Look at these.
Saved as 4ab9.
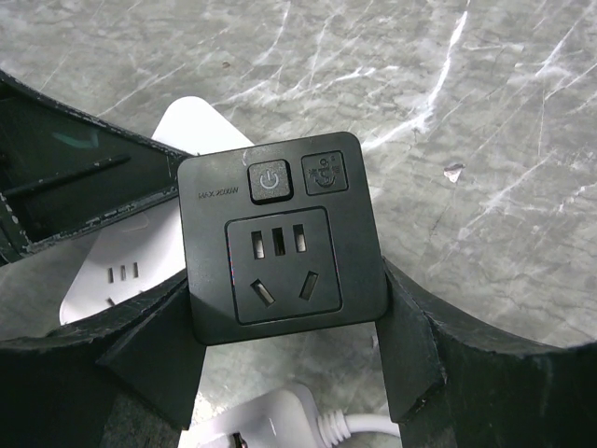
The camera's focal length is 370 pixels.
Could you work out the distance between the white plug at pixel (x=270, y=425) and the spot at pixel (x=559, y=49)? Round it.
roughly 25 cm
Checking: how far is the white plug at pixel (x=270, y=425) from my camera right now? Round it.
The depth is 16 cm.
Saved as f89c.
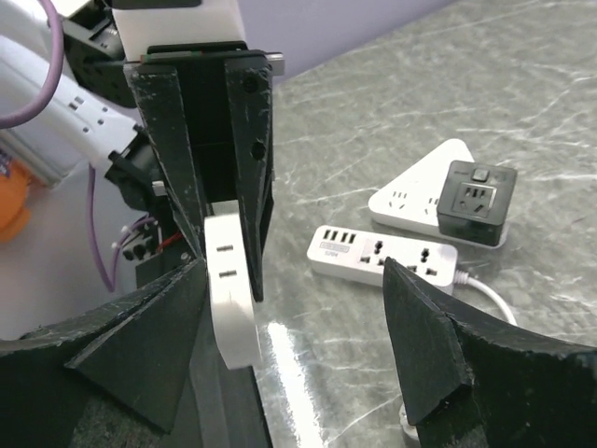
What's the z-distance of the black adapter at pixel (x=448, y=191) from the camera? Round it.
Depth: 35 cm.
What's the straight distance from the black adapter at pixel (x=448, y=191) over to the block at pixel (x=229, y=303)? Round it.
It's about 27 cm.
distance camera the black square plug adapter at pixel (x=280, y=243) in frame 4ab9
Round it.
Roughly 11 cm.
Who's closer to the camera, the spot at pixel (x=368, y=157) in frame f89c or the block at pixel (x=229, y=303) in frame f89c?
The block at pixel (x=229, y=303) in frame f89c.
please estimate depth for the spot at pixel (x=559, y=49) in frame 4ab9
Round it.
The depth is 21 cm.
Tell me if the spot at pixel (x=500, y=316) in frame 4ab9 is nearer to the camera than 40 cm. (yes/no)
yes
